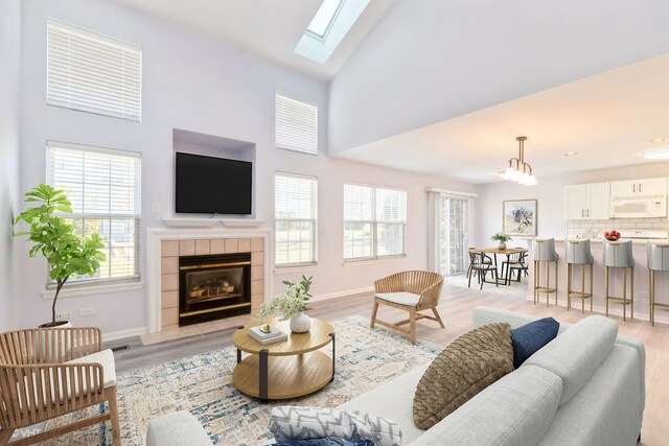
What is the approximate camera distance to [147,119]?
149 inches

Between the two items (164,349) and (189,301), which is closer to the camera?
(164,349)

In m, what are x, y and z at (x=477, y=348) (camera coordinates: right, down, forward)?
(0.62, 0.55, 1.33)

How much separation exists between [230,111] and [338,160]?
2.10 meters

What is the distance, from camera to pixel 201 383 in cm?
253

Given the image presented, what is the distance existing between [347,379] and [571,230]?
7.11 metres

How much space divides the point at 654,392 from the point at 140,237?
525cm

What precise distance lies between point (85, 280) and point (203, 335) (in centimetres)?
144

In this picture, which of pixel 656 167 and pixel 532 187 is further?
pixel 532 187

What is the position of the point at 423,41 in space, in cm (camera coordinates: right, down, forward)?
(117, -238, 396)

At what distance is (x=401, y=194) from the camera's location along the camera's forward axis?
6926 mm

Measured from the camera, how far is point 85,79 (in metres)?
3.41

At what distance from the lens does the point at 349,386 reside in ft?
8.10

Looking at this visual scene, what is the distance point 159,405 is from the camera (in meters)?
2.24

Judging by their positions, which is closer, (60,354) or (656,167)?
(60,354)

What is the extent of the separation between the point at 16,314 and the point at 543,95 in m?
5.54

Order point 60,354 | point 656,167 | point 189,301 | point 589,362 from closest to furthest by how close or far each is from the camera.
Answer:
point 589,362, point 60,354, point 189,301, point 656,167

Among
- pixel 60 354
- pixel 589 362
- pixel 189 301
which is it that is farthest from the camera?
pixel 189 301

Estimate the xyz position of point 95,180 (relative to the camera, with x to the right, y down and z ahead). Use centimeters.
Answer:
(-275, -49, 350)

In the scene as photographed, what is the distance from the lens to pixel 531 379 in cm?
109

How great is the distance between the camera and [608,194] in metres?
6.24

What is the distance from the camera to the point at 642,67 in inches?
97.0

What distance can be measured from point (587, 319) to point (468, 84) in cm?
276
